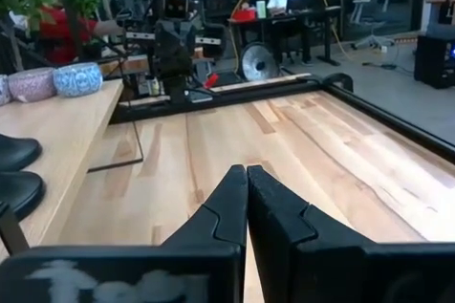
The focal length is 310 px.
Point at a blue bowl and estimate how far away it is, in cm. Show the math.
Pixel: (77, 77)
Opposite edges: (54, 85), (101, 75)
Apparent span = √((101 - 54)² + (85 - 75)²) = 48 px
Physical span ≈ 6.4 cm
Distance from the camera = focal length × physical span / apparent span = 310 × 6.4 / 48 = 41.3 cm
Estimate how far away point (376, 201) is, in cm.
36.9
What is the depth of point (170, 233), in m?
0.363
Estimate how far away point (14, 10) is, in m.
0.514
